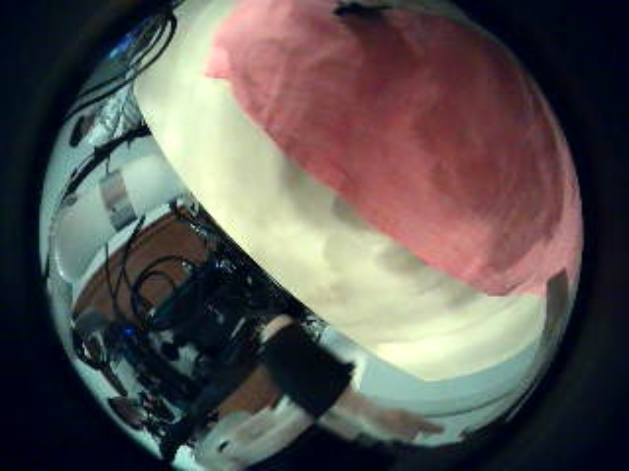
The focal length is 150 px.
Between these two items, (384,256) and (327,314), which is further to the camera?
(327,314)

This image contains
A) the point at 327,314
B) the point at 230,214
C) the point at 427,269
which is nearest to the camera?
the point at 427,269

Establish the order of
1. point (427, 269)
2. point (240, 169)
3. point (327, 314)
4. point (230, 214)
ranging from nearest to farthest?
point (427, 269) < point (240, 169) < point (230, 214) < point (327, 314)

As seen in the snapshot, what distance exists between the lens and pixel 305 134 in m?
0.066

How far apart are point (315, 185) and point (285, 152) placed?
25mm

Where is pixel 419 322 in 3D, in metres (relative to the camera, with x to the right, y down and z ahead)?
(0.103, 0.086, 0.104)

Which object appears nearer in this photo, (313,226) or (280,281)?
(313,226)

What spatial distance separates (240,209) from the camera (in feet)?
0.406

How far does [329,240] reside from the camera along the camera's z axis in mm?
99

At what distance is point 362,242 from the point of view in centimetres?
8.8

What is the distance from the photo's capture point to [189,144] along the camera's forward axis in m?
0.108

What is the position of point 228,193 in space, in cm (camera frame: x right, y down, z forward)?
(-7.2, -3.4, 12.0)

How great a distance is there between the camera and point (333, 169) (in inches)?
2.80

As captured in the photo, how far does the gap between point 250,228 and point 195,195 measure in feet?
0.326

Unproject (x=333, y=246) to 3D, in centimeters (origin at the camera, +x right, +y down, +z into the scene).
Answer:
(1.6, 1.0, 10.0)

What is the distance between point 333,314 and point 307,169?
0.157m

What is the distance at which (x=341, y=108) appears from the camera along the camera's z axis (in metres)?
0.053

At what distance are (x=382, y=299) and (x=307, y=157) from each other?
11.7 centimetres

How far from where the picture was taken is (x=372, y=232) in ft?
0.265

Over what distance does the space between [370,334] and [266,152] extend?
21.4 centimetres

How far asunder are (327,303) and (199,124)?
21.2 cm

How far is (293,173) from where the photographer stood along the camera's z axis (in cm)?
8.2
